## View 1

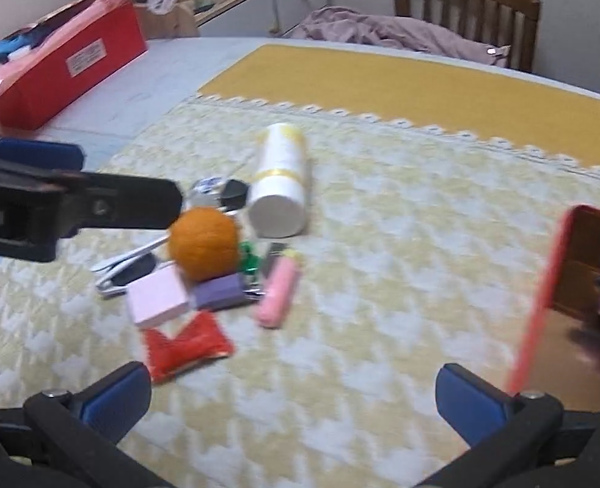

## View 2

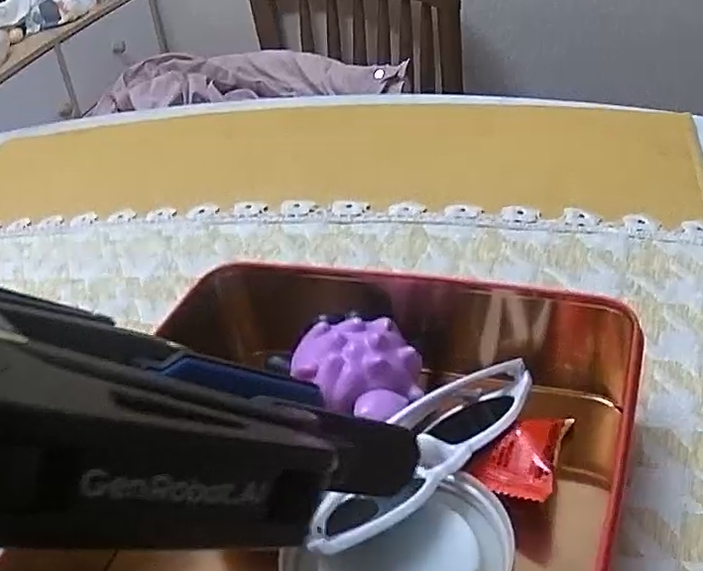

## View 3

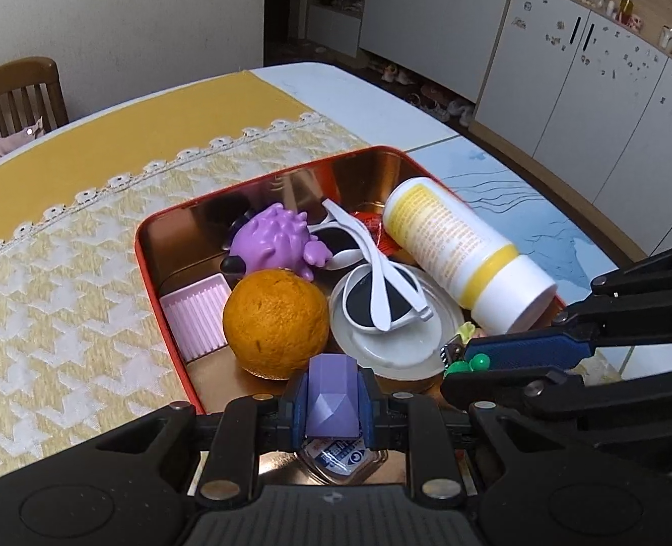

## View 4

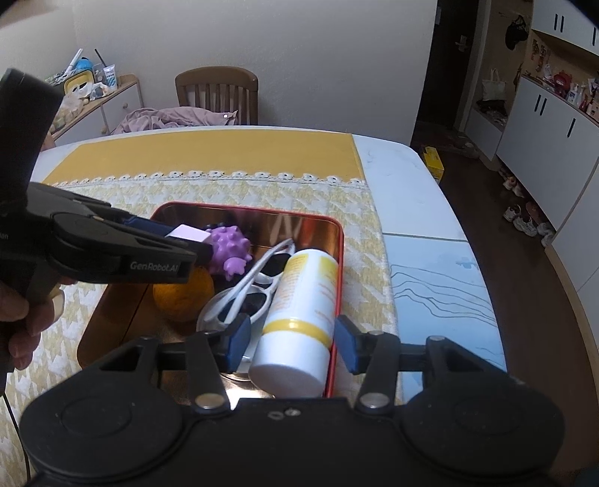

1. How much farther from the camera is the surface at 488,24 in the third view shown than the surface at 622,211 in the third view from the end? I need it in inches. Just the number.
42.3
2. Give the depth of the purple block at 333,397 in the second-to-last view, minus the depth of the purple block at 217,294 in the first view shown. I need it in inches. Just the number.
-6.4
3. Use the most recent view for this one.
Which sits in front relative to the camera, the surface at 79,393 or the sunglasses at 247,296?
surface at 79,393
